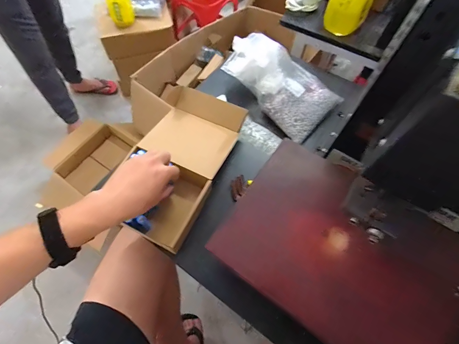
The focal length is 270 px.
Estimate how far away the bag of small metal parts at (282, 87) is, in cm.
59.6
